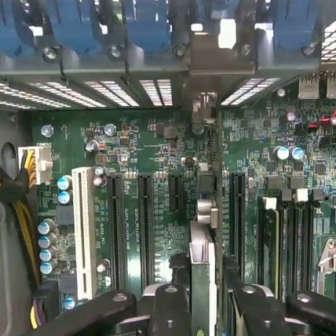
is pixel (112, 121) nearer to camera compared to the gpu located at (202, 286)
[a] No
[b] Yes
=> a
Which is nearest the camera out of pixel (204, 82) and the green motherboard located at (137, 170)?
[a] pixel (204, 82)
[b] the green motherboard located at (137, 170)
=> a
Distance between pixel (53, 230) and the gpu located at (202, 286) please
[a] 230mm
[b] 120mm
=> b
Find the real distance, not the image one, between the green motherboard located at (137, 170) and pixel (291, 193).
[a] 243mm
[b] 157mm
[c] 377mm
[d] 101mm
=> d
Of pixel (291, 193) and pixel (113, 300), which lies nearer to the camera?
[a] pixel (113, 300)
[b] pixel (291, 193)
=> a
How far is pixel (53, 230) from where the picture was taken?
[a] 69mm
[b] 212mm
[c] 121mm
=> b
